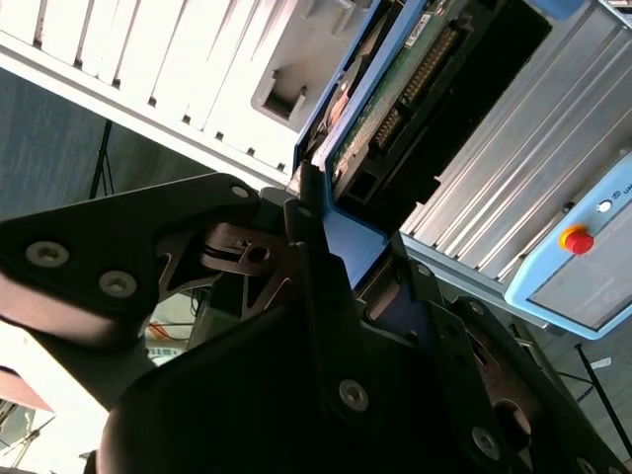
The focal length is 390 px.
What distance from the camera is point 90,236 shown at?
75mm

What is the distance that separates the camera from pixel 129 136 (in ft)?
4.013

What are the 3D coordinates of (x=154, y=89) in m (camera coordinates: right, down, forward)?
(-0.174, -0.158, 0.420)

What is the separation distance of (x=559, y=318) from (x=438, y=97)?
0.577 m

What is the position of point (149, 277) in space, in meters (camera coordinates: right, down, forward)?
(-0.031, 0.008, 0.073)

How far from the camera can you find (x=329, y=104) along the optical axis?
22.2cm

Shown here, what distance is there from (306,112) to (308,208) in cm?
33.6

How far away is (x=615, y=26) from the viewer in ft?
1.315

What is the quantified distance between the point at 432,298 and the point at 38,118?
1450 millimetres

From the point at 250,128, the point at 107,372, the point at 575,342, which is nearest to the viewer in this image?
the point at 107,372

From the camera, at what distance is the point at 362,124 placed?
0.140m

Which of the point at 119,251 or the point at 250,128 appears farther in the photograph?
the point at 250,128

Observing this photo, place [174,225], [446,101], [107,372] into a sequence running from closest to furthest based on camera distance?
[107,372] → [174,225] → [446,101]

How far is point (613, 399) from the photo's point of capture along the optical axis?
6.730 feet

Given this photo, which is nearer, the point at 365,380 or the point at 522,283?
the point at 365,380

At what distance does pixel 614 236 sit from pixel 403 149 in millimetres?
522

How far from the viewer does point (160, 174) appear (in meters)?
1.297

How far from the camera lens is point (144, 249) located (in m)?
0.078

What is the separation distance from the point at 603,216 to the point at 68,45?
2.068ft

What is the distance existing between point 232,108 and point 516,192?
0.367 metres

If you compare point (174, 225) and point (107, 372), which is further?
point (174, 225)

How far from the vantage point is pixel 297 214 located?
112mm

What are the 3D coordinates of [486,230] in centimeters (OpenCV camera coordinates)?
(23.2, -0.6, 52.8)
